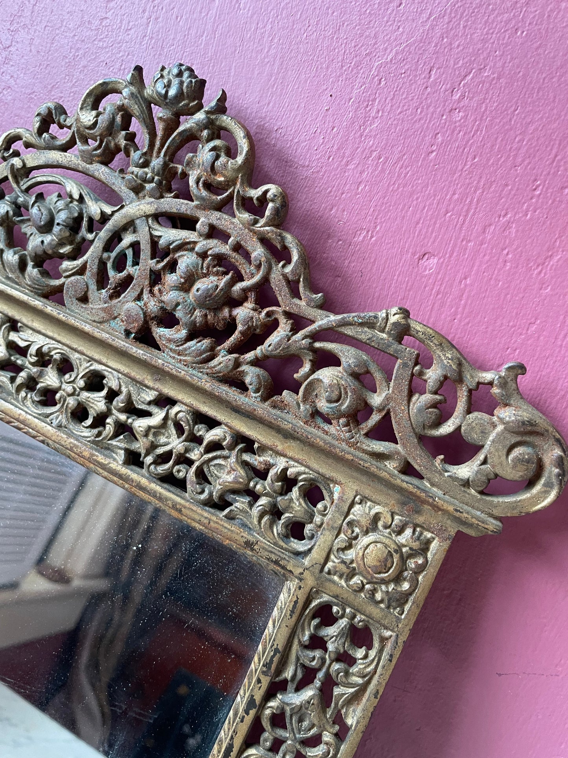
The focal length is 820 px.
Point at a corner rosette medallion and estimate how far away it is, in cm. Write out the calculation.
Location: (381, 555)
Edge pixels: (348, 515), (412, 594)
Apparent span = √((412 − 348)² + (594 − 515)²) = 102 px
Real span ≈ 4.0 cm
Distance from the camera = focal length × real span ÷ apparent span = 820 × 4.0 ÷ 102 = 32.2 cm
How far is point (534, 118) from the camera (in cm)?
32.7
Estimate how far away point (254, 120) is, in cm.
36.7
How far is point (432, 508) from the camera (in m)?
0.319
